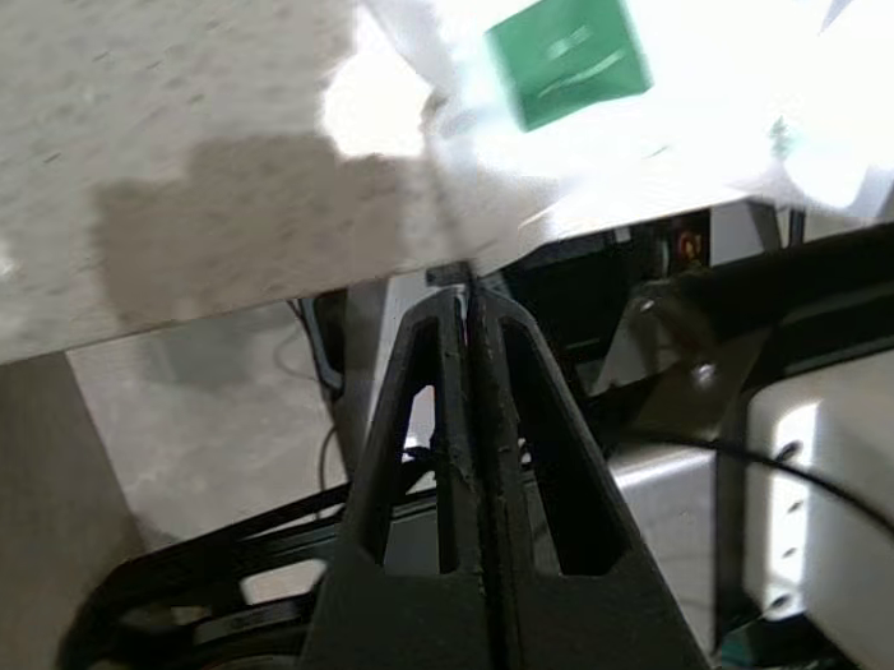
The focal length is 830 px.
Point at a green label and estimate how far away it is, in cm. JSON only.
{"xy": [568, 47], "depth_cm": 17.4}
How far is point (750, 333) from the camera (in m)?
0.393
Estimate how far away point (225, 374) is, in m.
1.134
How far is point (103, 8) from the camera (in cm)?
16.4
